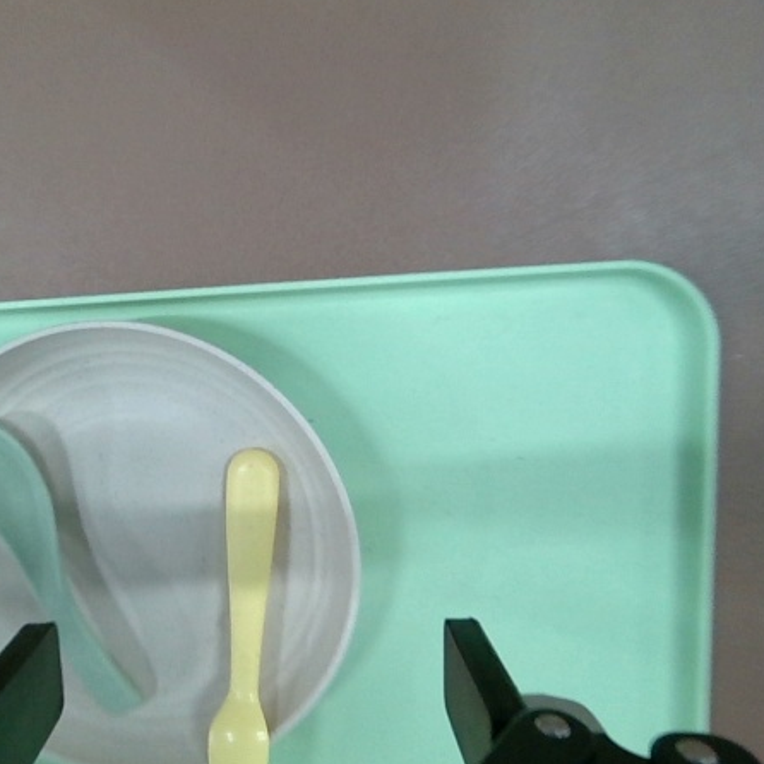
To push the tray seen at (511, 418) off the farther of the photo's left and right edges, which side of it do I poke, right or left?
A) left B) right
B

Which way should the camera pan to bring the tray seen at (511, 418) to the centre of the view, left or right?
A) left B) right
B

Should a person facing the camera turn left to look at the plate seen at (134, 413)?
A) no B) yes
A

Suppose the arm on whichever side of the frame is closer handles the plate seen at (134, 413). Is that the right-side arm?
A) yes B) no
B

